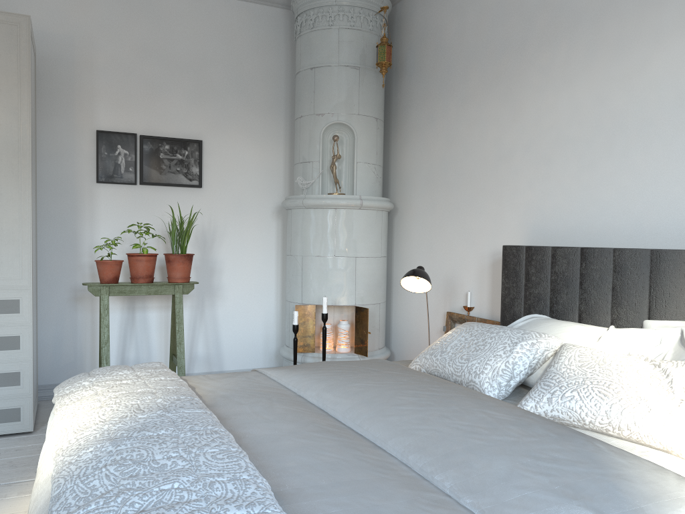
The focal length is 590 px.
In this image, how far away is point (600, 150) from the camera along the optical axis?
104 inches

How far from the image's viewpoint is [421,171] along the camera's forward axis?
3.96 metres

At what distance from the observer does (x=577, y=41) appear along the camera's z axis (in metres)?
2.74

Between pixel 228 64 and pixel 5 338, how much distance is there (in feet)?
7.68

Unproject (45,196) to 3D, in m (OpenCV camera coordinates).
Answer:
(-1.89, -0.45, 3.78)

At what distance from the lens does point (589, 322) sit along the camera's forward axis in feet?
8.14

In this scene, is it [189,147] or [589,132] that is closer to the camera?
[589,132]

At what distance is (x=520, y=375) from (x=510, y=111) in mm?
1687

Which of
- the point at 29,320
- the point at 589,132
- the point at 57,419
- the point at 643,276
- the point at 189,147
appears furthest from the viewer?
the point at 189,147

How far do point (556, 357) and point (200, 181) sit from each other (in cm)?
294

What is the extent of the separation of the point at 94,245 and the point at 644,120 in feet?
10.7

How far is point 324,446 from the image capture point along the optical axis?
145cm

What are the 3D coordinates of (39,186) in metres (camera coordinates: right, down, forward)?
(-1.92, -0.52, 3.76)

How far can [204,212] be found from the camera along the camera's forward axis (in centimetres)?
421

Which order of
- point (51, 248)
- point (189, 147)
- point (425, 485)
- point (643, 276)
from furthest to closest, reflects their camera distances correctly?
1. point (189, 147)
2. point (51, 248)
3. point (643, 276)
4. point (425, 485)

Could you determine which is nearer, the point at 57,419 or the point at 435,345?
the point at 57,419

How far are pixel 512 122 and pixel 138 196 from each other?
246 centimetres

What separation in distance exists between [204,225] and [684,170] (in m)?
3.00

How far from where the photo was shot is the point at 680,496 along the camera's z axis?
1235 millimetres

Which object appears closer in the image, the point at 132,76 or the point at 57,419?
the point at 57,419

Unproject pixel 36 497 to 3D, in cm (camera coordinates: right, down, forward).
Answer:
(-69, 52, 134)

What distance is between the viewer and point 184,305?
4.18 m

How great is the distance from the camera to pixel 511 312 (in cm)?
292
